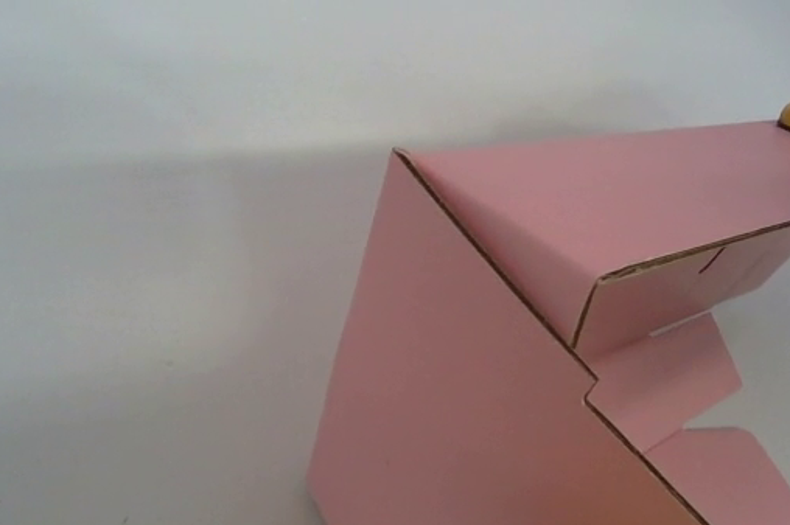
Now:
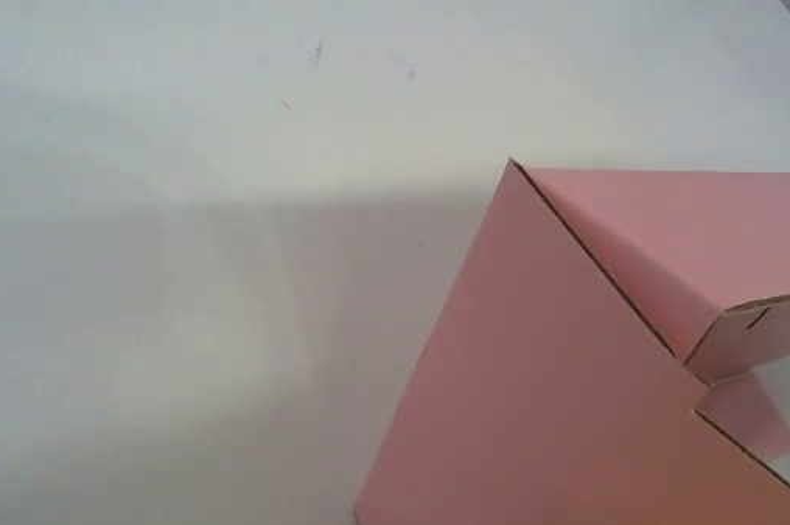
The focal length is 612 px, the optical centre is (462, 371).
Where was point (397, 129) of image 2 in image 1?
[394, 25]
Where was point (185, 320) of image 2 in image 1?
[182, 157]
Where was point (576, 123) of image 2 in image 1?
[572, 43]
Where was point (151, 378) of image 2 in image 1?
[148, 198]
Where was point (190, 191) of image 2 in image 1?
[196, 52]
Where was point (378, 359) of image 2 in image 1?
[351, 216]
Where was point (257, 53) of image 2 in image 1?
out of view
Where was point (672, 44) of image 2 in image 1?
out of view
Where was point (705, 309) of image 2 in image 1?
moved
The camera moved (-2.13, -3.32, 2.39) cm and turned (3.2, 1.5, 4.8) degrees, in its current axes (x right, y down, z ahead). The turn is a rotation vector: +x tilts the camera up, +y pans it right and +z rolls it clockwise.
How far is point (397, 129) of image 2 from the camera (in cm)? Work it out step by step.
In image 1: (394, 25)
Lens distortion: small
Without the rotation = (394, 25) rotated by (-3.2, -1.5, -4.8) degrees = (353, 75)
Disparity in y = 75 - 129 = -54 px
Pixels from centre = 75 - 371 = -296 px
Depth = (focal length * move down - pixels from centre * move ahead) / disparity = (612 * (-3.32) - (-296) * 2.39) / (-54) = (-2031.84 - (-707.44)) / (-54) = -1324.4 / (-54) = 24.5 cm
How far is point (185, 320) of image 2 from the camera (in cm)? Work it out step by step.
In image 1: (182, 157)
Lens distortion: small
Without the rotation = (182, 157) rotated by (-3.2, -1.5, -4.8) degrees = (152, 217)
Disparity in y = 217 - 320 = -103 px
Pixels from centre = 217 - 371 = -154 px
Depth = (focal length * move down - pixels from centre * move ahead) / disparity = (612 * (-3.32) - (-154) * 2.39) / (-103) = (-2031.84 - (-368.06)) / (-103) = -1663.78 / (-103) = 16.2 cm
